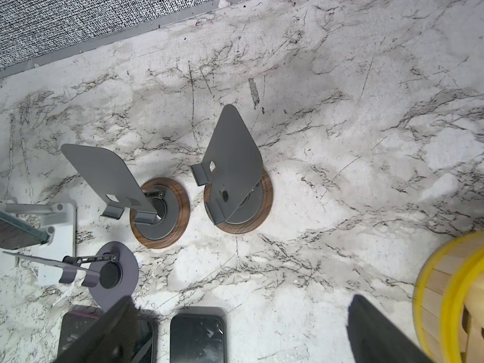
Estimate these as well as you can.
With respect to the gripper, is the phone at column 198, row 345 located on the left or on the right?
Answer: For the phone at column 198, row 345, it's left.
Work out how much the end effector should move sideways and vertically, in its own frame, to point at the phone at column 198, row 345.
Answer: It's 54 mm left and 214 mm down in the gripper's frame.
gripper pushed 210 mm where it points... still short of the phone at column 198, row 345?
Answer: No
